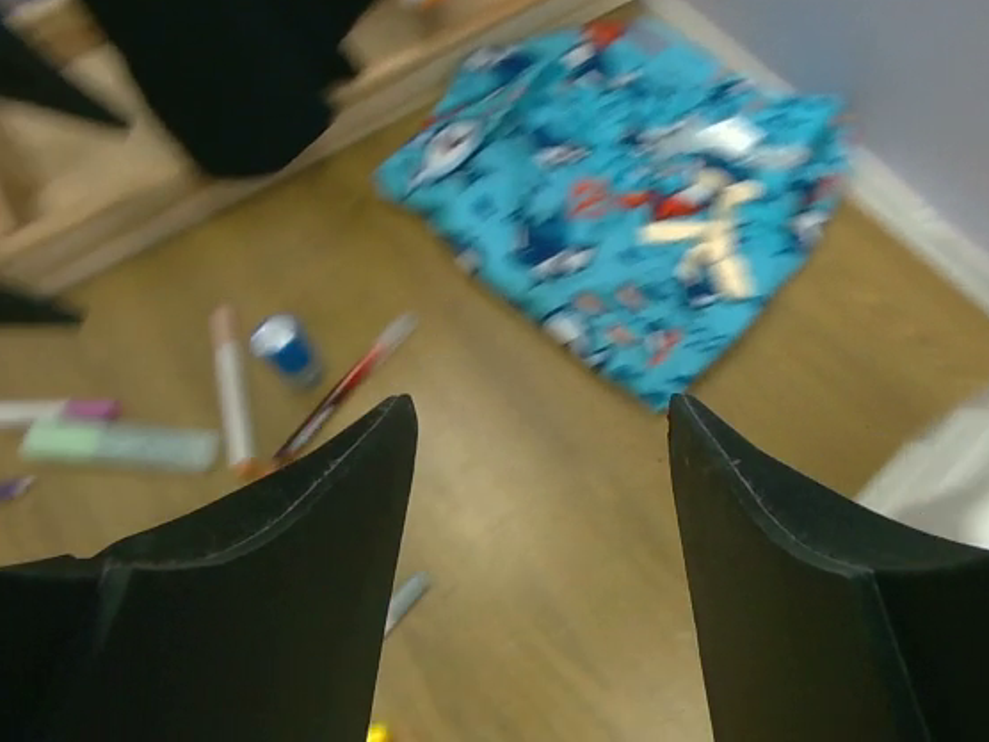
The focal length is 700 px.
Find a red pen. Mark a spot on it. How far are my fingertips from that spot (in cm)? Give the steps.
Where the fingertips would meet: at (540, 411), depth ≈ 14.9 cm
Red pen: at (395, 333), depth ≈ 48.9 cm
Forward = object depth - fingertip depth = 48.9 - 14.9 = 34.0 cm
Right of the fingertips ≈ -11.5 cm
Down from the fingertips ≈ -0.9 cm
Straight-line distance = sqrt(forward^2 + right^2 + down^2) = sqrt(34.0^2 + (-11.5)^2 + (-0.9)^2) = 35.9 cm
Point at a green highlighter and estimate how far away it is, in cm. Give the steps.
Position in the image: (56, 440)
Opposite edges: (26, 439), (216, 454)
Size in pixels = sqrt((216 - 26)^2 + (454 - 439)^2) = 191 px
True size ≈ 12.0 cm
Distance = focal length * true size / size in pixels = 700 * 12.0 / 191 = 44.0 cm
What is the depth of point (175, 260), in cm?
52.1
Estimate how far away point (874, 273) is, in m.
0.522
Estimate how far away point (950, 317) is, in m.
0.506
